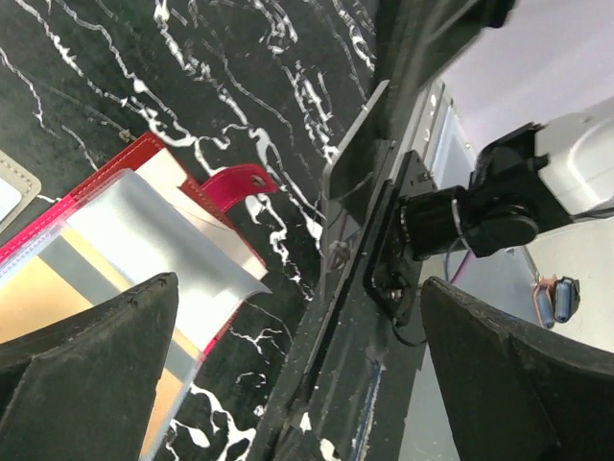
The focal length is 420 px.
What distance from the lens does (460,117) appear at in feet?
2.089

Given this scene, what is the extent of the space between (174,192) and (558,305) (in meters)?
0.773

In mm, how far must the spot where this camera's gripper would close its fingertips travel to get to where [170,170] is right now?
99

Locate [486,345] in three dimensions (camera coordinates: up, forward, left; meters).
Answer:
(-0.027, 0.096, -0.042)

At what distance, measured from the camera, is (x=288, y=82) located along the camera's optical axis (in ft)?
1.085

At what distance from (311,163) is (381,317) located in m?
0.148

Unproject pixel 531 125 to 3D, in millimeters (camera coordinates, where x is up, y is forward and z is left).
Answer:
(87, 342, -185)

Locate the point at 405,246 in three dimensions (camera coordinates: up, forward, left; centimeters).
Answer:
(-1.5, 40.3, -9.5)

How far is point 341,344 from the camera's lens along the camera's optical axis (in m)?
0.320

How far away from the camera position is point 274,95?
315 millimetres

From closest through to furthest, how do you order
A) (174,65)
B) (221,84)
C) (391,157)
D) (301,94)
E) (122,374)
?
(122,374) → (174,65) → (221,84) → (301,94) → (391,157)

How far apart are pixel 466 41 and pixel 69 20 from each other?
0.191 metres

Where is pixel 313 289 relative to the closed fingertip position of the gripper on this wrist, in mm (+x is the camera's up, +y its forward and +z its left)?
(-24, 154, -8)

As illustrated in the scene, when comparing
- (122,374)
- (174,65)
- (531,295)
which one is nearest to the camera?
(122,374)

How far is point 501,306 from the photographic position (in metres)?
0.622

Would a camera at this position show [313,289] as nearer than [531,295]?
Yes

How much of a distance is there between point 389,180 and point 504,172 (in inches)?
4.57

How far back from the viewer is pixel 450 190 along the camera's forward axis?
1.260ft

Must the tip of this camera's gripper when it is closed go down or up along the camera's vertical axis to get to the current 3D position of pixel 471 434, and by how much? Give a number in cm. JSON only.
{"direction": "down", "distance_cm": 3.3}

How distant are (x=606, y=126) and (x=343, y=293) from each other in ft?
0.718

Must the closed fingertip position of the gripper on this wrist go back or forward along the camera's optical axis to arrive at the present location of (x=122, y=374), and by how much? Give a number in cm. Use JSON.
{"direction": "back", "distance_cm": 4.7}

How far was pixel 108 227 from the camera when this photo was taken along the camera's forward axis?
0.184m

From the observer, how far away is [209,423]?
0.714 feet

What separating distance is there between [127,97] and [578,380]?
0.746ft

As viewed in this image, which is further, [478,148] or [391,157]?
[478,148]

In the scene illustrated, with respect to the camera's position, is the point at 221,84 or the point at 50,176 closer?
the point at 50,176

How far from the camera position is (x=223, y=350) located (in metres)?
0.233
